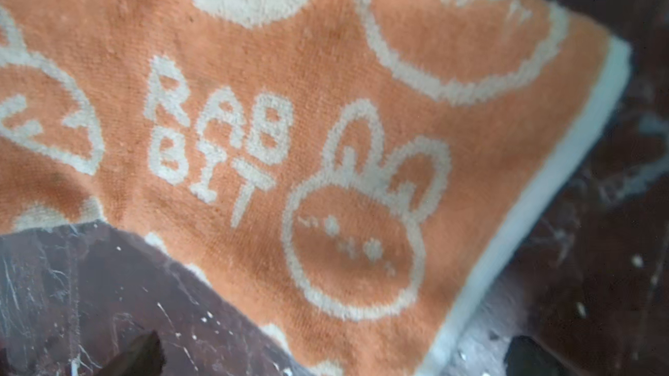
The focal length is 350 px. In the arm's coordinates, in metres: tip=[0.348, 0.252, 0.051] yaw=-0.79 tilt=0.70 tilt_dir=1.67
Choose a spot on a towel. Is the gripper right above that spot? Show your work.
Towel: pixel (222, 81)
Going straight down, the gripper lands at: (360, 317)
Offset right in the picture ≈ -0.039 m
Offset up in the picture ≈ 0.071 m
Picture right, in the arm's axes = (cos(yaw), sin(yaw)) = (cos(-0.79), sin(-0.79)) = (0.704, -0.710)
Picture up, in the arm's axes = (-sin(yaw), cos(yaw)) = (0.710, 0.704)
Move = offset right × picture right + offset up × picture up = -0.039 × (0.704, -0.710) + 0.071 × (0.710, 0.704) = (0.023, 0.078) m
Goal = tip + move = (0.348, 0.252) + (0.023, 0.078) = (0.371, 0.330) m
Distance to move = √(0.023² + 0.078²) = 0.081 m
Lined up (within 0.02 m)? 0.081 ≥ 0.02, so no
